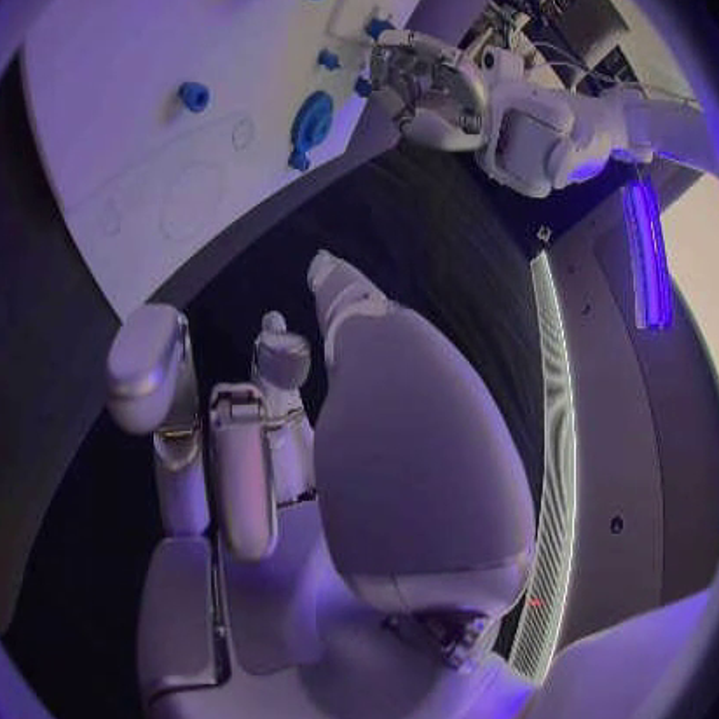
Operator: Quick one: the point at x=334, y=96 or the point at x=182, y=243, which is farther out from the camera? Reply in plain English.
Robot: My answer is the point at x=334, y=96.
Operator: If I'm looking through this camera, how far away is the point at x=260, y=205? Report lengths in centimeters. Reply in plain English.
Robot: Around 25.3cm.
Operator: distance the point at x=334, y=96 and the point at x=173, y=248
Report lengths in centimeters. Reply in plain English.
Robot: My estimate is 23.1cm.
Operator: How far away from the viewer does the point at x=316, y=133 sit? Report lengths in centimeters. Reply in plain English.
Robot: Looks like 21.5cm.
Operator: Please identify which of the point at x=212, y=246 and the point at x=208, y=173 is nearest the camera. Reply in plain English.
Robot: That would be the point at x=208, y=173.
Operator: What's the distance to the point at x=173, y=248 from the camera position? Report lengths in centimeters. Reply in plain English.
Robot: It's roughly 15.6cm from the lens.
